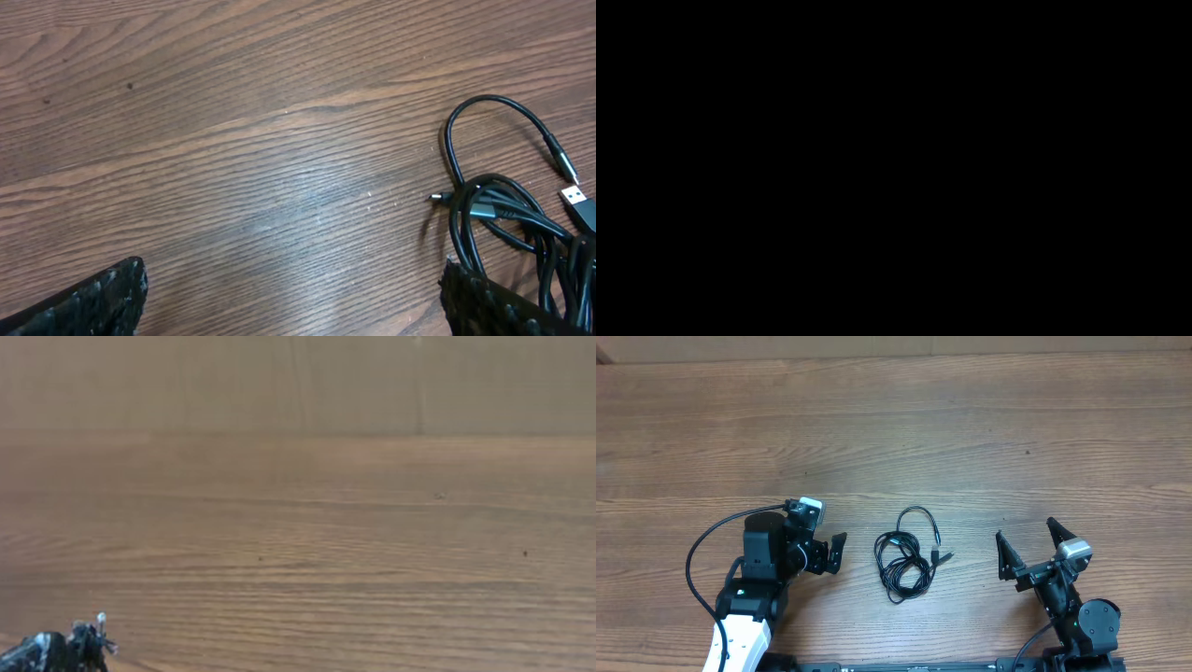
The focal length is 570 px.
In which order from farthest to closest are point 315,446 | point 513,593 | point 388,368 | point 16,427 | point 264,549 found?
point 16,427 > point 315,446 > point 388,368 > point 264,549 > point 513,593

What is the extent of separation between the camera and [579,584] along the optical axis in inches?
14.57

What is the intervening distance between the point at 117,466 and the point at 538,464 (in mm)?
494

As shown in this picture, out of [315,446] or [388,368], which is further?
[315,446]

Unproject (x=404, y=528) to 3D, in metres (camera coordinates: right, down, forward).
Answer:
(0.091, 0.020, 0.474)

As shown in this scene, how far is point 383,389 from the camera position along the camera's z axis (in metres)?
0.633

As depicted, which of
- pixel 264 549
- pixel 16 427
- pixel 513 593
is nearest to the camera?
pixel 513 593

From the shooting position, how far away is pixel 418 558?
43.3 centimetres

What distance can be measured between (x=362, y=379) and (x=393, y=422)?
2.45 inches

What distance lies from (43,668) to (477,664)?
0.952 ft

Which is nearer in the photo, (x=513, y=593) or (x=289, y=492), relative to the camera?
(x=513, y=593)

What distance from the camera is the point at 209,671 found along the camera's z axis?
376 mm

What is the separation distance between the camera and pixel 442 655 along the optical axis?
34.2 centimetres

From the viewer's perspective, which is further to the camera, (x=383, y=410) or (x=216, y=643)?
(x=383, y=410)

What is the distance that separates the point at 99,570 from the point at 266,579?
6.16 inches

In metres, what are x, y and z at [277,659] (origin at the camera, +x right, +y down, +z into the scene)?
(-0.012, 0.098, 0.372)

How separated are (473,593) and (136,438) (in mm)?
556

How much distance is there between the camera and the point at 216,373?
718 mm

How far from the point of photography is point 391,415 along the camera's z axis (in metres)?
0.644

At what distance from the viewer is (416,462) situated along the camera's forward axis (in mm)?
576

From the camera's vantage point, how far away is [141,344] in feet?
2.446

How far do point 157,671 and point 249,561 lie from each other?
12.0cm

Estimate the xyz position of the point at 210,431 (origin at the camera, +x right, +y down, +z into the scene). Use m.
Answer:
(-0.113, -0.098, 0.766)
